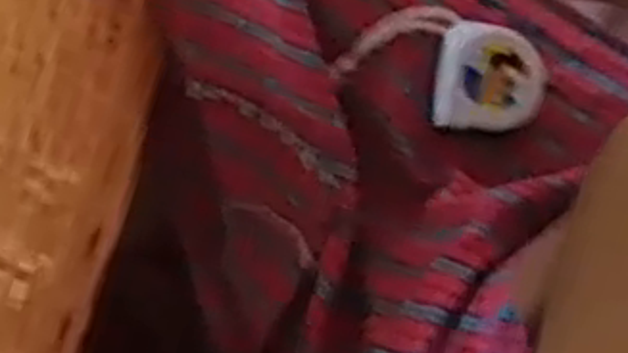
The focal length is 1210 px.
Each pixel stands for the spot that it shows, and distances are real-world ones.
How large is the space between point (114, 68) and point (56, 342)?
15.3 cm

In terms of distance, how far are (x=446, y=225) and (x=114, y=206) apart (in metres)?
0.18

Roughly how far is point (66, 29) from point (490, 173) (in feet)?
0.76

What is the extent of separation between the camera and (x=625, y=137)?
38.3 cm

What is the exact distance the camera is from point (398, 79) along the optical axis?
1.996ft

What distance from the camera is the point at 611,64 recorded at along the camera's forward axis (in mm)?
634

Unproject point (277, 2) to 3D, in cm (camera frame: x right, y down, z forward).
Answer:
(-1.8, -8.7, 60.2)

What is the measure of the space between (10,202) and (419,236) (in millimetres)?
202

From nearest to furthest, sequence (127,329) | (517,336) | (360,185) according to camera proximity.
(517,336) < (360,185) < (127,329)

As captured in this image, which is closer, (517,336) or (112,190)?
(517,336)

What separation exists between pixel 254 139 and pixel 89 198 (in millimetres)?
92

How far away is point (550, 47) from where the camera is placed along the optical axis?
630 mm

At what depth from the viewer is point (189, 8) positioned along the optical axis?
2.091 feet

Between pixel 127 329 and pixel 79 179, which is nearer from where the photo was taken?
pixel 79 179

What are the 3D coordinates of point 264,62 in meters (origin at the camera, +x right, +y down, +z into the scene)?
(-0.026, -0.058, 0.616)

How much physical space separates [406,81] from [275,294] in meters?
0.13

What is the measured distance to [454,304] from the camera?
531 mm

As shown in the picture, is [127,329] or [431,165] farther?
[127,329]

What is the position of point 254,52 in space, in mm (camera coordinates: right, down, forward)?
(-31, -63, 617)

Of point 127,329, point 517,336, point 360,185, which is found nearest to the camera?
point 517,336

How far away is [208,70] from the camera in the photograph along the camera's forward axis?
2.082 feet

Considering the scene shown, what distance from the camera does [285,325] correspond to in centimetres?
60.8

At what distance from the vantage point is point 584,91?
0.63 m
